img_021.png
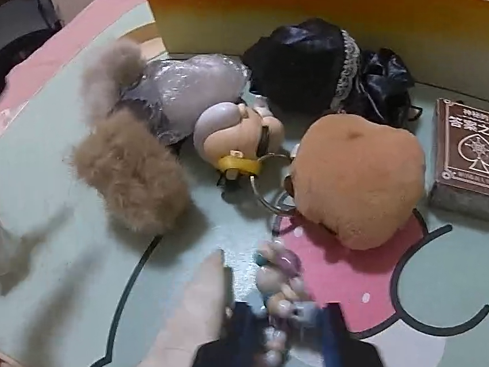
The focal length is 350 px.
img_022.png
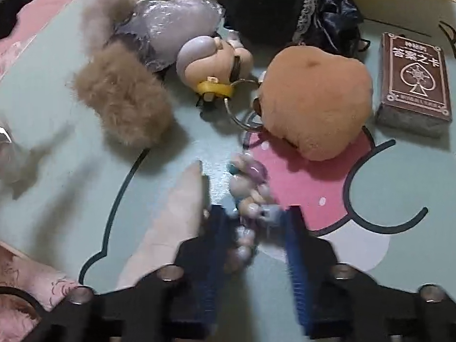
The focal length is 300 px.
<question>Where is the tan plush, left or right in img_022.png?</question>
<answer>Right.</answer>
